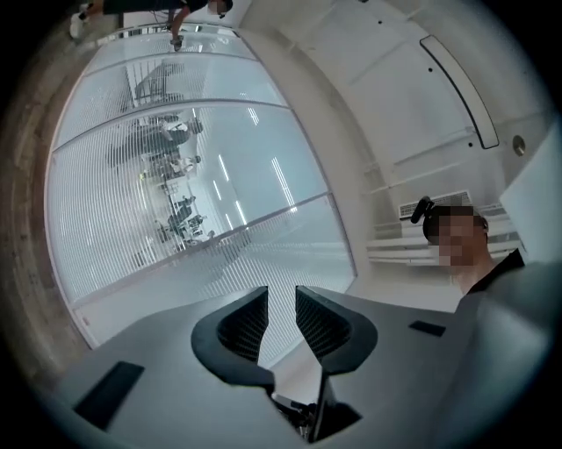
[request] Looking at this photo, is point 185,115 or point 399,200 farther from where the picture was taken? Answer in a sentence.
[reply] I'd go with point 399,200.
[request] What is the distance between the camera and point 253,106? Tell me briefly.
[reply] Maybe 99.2 cm.
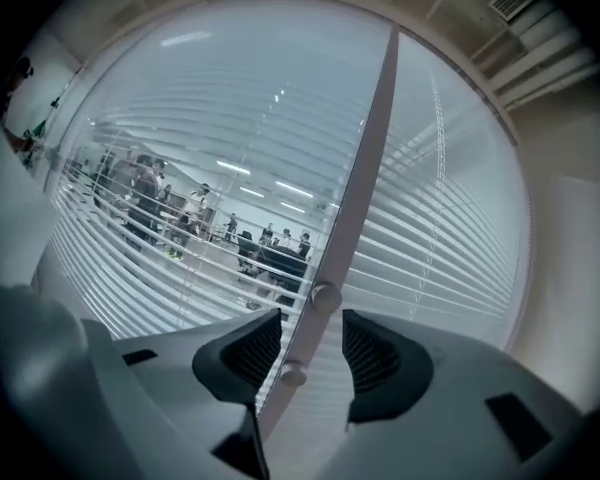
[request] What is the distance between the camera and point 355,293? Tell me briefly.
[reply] Maybe 17.3 cm.
